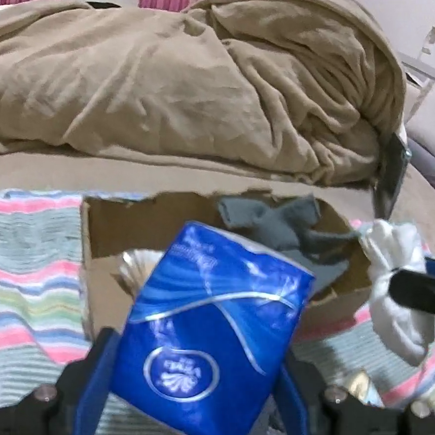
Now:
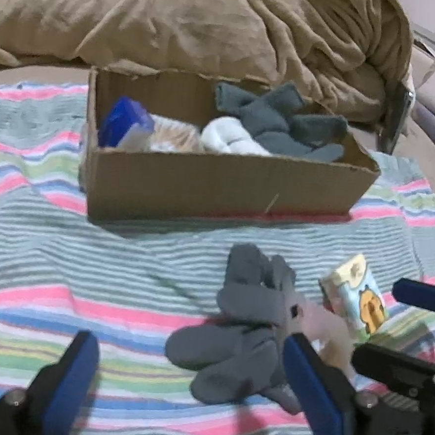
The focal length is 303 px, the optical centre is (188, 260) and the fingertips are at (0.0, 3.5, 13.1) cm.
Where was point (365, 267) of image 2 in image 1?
[368, 384]
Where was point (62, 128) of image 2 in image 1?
[58, 252]
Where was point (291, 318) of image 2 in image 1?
out of view
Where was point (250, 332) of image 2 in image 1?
out of view
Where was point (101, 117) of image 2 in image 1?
[97, 256]
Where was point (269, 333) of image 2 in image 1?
out of view
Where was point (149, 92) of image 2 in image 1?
[145, 216]
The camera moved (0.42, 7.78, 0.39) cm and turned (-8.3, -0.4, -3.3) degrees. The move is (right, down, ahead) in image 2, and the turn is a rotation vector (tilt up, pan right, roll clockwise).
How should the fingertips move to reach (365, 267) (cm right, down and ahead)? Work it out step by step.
In image 1: (368, 384)
Lens distortion: too large to triangulate
Estimated depth: about 22.3 cm
Right of the camera: about 14.9 cm
Down from the camera: about 0.6 cm
Offset = (right, down, depth) - fingertips = (14.9, 0.6, 22.3) - (0.0, 3.5, 13.1) = (14.9, -2.9, 9.2) cm
Would closing now pinch that exact spot? no
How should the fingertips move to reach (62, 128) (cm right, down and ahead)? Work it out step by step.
In image 1: (58, 252)
Lens distortion: too large to triangulate
Estimated depth: about 26.1 cm
Right of the camera: about -12.4 cm
Down from the camera: about -13.0 cm
Offset = (right, down, depth) - fingertips = (-12.4, -13.0, 26.1) - (0.0, 3.5, 13.1) = (-12.4, -16.5, 13.0) cm
Would closing now pinch that exact spot? no
